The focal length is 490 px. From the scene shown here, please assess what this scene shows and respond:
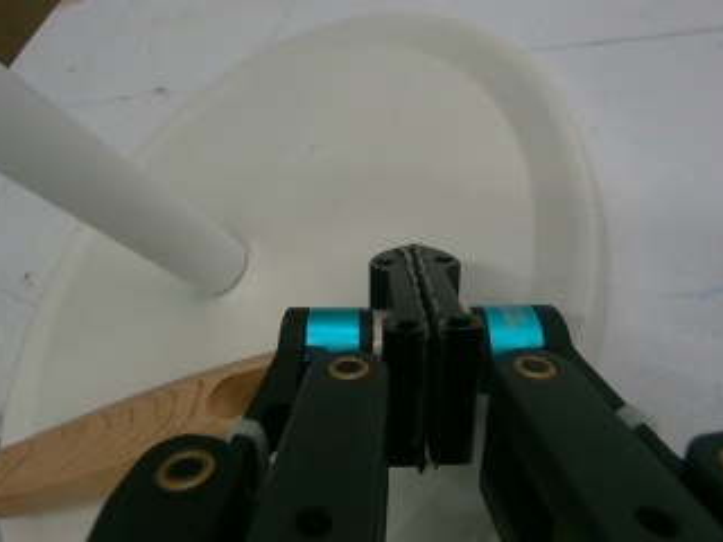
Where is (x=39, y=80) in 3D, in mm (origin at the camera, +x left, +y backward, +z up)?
(258, -389, 153)

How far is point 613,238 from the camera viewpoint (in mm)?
105

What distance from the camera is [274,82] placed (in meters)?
0.176

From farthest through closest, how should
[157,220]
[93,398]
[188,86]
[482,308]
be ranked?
[188,86], [93,398], [157,220], [482,308]

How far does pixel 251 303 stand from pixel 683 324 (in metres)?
0.098

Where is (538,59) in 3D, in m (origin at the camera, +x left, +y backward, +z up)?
(-0.050, -0.138, 0.059)

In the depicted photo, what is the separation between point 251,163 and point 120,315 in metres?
0.066

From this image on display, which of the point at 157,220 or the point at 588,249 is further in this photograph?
the point at 157,220

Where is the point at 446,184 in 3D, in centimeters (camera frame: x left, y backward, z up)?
(-2.0, -11.8, 2.1)

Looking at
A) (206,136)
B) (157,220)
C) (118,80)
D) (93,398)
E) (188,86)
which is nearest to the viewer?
(157,220)

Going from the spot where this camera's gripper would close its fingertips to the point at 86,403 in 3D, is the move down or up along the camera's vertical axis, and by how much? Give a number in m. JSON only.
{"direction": "down", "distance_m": 0.032}

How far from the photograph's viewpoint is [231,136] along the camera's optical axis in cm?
17.5

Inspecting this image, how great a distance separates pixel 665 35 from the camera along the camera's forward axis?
121 millimetres

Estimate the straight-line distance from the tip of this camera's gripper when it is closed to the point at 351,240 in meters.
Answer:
0.023

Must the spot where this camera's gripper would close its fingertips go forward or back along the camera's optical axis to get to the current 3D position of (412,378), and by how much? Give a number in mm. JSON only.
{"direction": "back", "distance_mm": 38}

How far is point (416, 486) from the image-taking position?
0.264 ft

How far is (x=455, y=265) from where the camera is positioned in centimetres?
9.7

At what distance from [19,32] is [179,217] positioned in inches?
79.65

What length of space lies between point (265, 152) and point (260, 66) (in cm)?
4.7

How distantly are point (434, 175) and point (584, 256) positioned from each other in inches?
1.65

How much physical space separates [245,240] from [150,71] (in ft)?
0.621

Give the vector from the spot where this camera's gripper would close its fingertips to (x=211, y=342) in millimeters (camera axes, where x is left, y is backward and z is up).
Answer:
(49, -21, -11)

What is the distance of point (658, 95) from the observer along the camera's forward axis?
0.115 metres

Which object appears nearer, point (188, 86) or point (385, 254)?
point (385, 254)

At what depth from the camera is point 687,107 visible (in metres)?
0.110

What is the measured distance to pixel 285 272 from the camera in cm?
13.1

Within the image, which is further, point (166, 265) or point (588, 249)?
point (166, 265)
